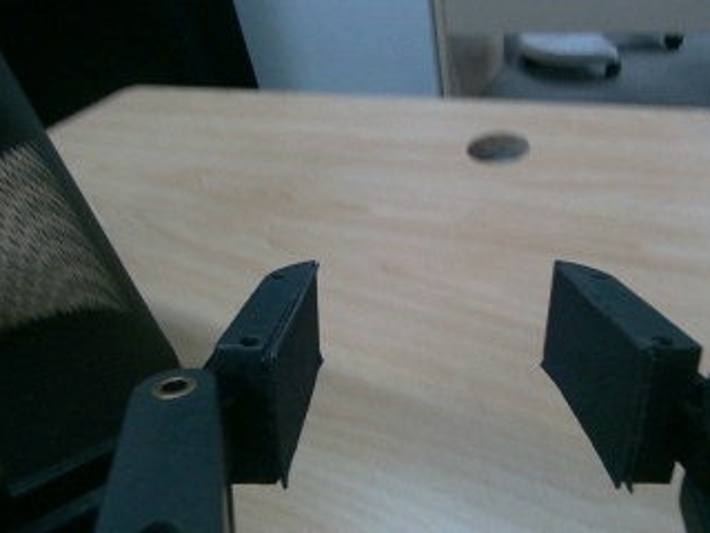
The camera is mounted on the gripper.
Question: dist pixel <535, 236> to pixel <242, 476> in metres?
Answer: 0.257

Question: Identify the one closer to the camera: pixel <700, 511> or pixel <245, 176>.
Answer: pixel <700, 511>

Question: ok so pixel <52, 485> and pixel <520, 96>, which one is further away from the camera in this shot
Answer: pixel <520, 96>

